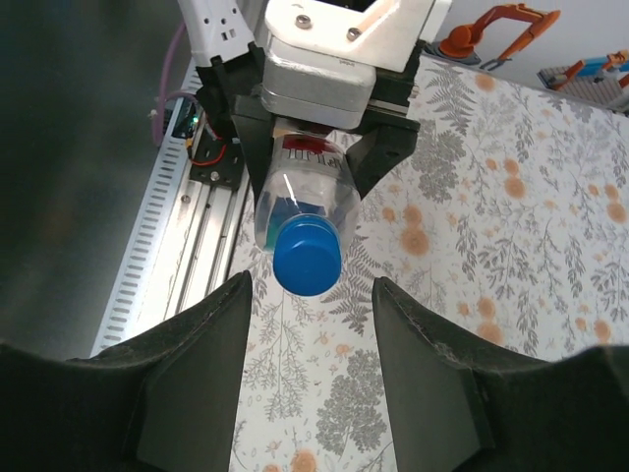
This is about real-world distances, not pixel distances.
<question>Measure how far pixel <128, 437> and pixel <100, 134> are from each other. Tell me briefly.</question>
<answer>About 57.6 centimeters, straight-line.</answer>
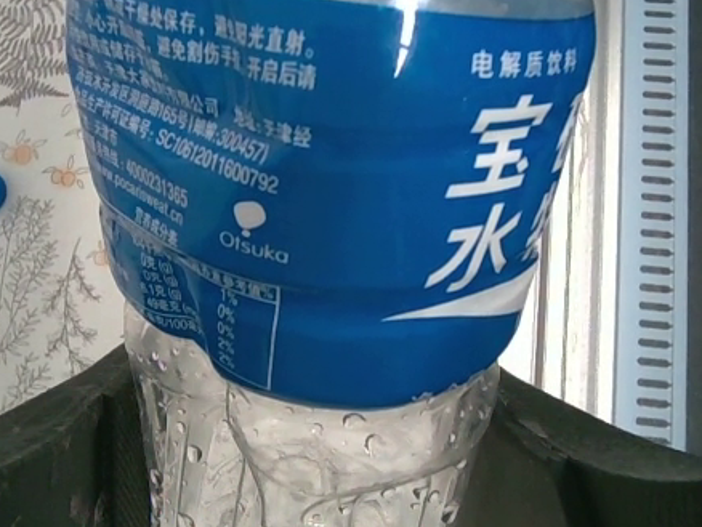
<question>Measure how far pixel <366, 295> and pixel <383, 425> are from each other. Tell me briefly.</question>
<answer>About 2.2 centimeters, straight-line.</answer>
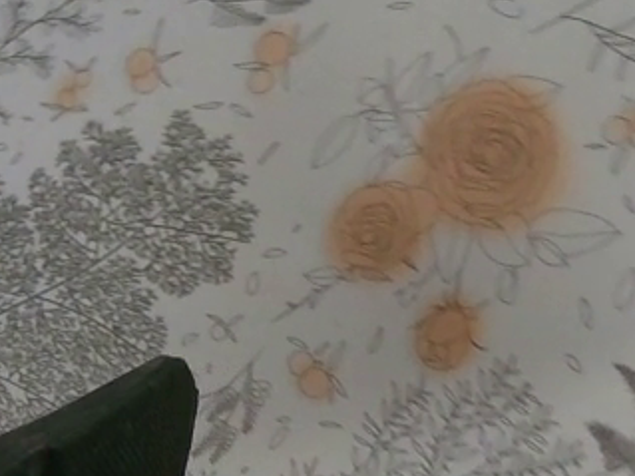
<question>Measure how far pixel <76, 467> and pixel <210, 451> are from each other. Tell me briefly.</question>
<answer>About 16.0 centimeters, straight-line.</answer>
